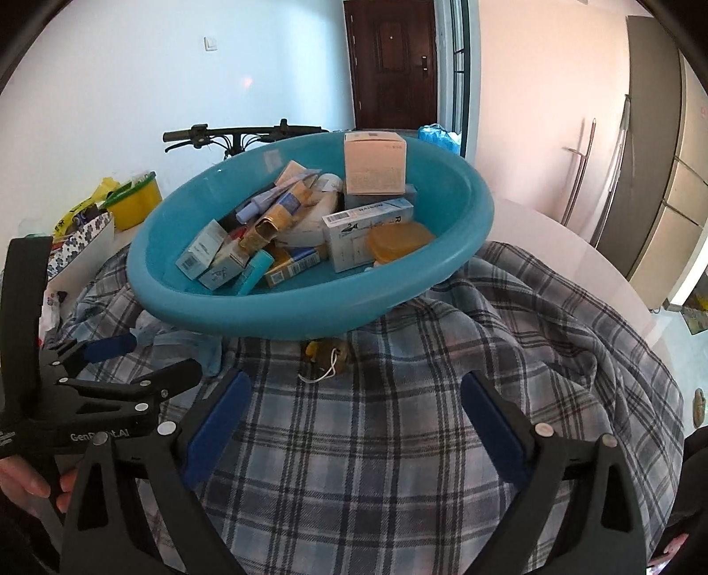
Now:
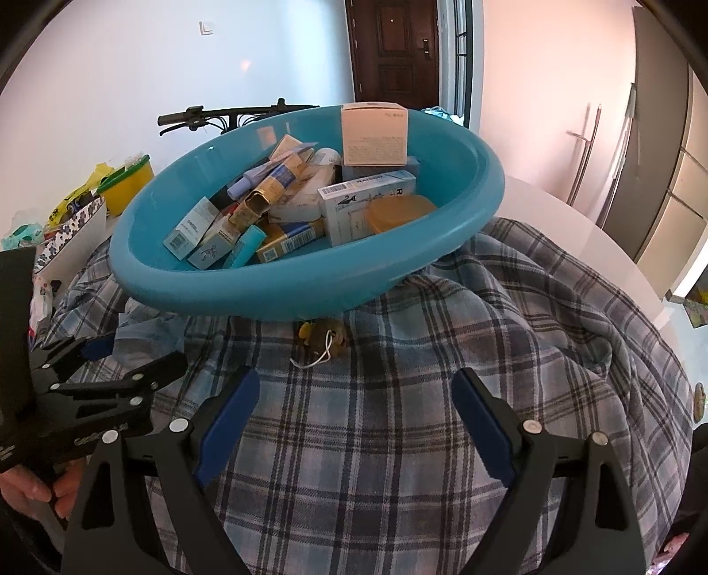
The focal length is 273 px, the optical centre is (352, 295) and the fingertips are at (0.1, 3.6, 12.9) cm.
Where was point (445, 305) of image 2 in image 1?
[439, 325]
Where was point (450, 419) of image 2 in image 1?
[443, 427]
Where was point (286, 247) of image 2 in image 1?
[292, 270]
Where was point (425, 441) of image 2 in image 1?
[421, 447]
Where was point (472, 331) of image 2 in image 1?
[463, 348]
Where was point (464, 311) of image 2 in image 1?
[456, 330]
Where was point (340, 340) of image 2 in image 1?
[343, 357]
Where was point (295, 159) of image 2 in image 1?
[300, 186]
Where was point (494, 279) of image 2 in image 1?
[485, 300]
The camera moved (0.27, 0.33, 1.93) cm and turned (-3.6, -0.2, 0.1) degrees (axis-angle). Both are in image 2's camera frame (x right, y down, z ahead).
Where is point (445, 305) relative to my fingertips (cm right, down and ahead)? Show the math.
Same point in image 1: (439, 325)
Lens distortion: small
Corrected for the turn = (439, 325) rotated by (3.6, 0.2, -0.1) degrees = (440, 308)
Disparity in x = 440 - 445 = -5 px, too small to triangulate
Depth by eye ≈ 17.7 cm
Right of the camera ≈ 6.3 cm
Down from the camera ≈ 0.6 cm
From the fingertips = (right, down, depth) - fingertips = (6.3, 0.6, 17.7) - (0.1, 3.6, 12.9) = (6.2, -3.0, 4.8) cm
Would closing now pinch that exact spot? no
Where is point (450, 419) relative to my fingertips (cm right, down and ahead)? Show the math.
Same point in image 1: (443, 427)
Lens distortion: too large to triangulate
Depth by eye ≈ 13.5 cm
Right of the camera ≈ 5.5 cm
Down from the camera ≈ 6.9 cm
From the fingertips = (right, down, depth) - fingertips = (5.5, 6.9, 13.5) - (0.1, 3.6, 12.9) = (5.4, 3.3, 0.6) cm
Would closing now pinch that exact spot? no
